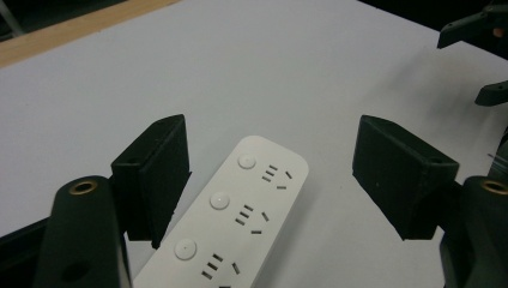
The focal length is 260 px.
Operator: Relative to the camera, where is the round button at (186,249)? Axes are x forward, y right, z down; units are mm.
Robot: (176, -45, 72)
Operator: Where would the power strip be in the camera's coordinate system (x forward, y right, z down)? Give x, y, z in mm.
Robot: (177, -27, 75)
